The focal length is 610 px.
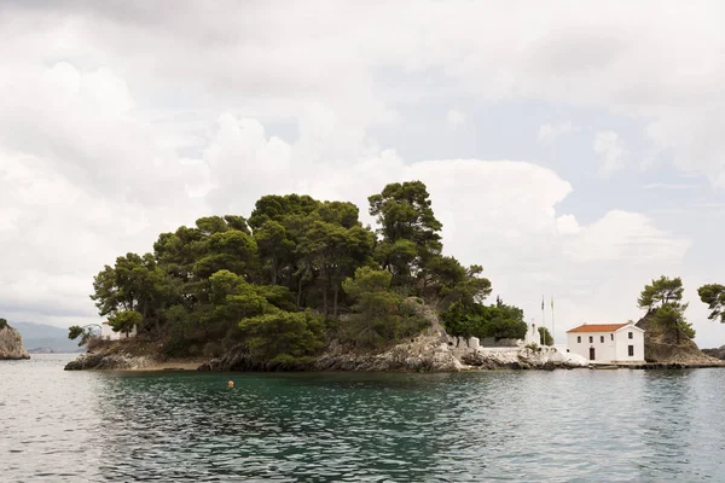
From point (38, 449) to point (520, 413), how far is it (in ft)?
99.0

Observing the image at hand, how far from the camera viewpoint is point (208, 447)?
30047mm

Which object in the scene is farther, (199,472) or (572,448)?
(572,448)

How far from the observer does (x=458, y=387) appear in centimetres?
6406

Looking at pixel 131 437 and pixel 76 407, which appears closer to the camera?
pixel 131 437

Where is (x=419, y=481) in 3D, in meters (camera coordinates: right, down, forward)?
(2.18, 9.10, 23.09)

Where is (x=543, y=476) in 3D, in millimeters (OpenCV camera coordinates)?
(7147, 9298, 24078)

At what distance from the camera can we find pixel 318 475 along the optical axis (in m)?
23.9

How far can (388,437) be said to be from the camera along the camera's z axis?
1280 inches

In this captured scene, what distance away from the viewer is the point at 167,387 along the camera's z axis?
6631cm

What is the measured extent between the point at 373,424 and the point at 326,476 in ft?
45.4

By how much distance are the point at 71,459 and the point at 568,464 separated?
2193 centimetres

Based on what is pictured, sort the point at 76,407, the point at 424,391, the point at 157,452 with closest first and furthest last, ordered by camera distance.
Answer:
the point at 157,452 < the point at 76,407 < the point at 424,391

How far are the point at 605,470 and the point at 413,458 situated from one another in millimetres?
8095

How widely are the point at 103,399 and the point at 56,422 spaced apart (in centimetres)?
1460

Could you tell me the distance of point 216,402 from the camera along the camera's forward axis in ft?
166

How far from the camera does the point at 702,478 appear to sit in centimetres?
2394

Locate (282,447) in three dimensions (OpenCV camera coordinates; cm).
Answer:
(-396, 1014, 2997)

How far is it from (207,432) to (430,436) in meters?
12.6

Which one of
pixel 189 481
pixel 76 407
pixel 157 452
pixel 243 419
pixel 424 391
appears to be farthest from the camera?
pixel 424 391

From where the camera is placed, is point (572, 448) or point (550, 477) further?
point (572, 448)

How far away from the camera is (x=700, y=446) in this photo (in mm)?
30828

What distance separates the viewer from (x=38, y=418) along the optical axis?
40844mm
